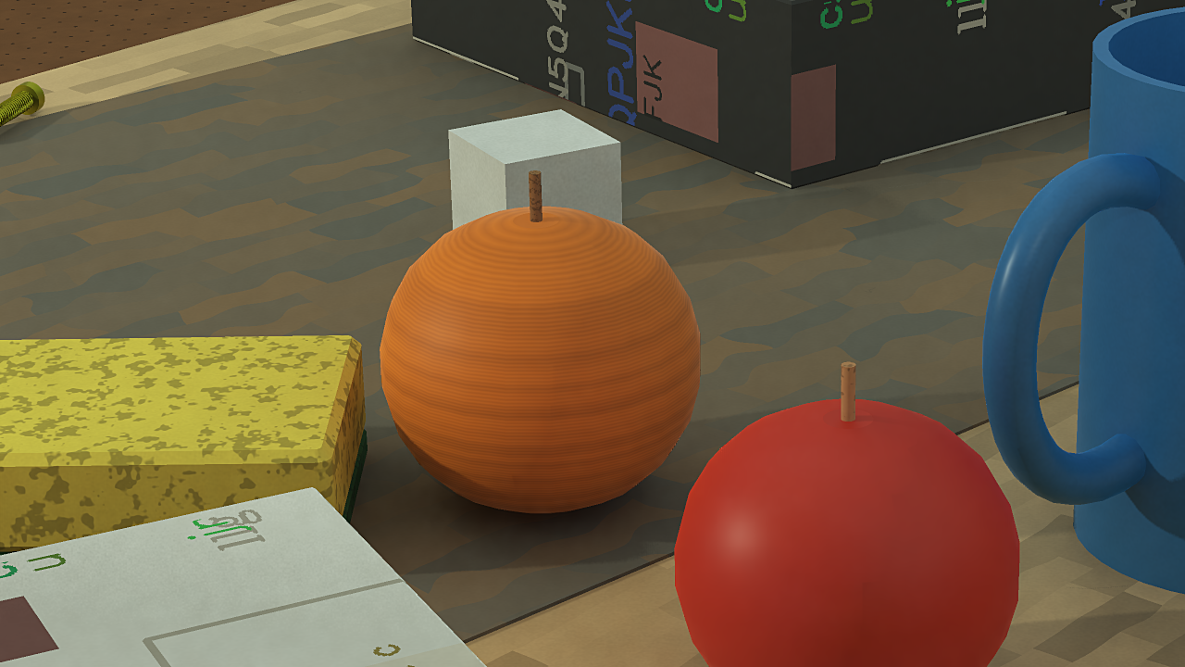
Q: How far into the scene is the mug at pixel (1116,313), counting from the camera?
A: approximately 54.9 cm
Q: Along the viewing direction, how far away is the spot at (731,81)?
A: approximately 79.0 cm
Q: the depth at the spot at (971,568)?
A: approximately 48.6 cm
